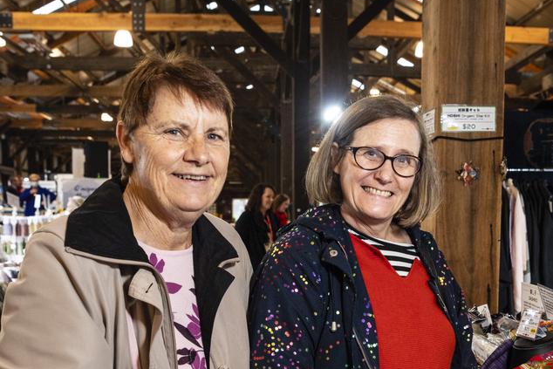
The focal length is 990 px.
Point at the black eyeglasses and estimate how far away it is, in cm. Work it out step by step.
Pixel: (379, 157)
Endpoints: (344, 147), (419, 167)
Size in the image = √((419 − 344)² + (167 − 147)²) = 78 px
Physical size ≈ 13.8 cm
Distance = focal length × physical size ÷ size in the image = 990 × 13.8 ÷ 78 = 175.2 cm
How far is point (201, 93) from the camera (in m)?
1.575
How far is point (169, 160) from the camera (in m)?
1.553
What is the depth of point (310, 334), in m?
1.659
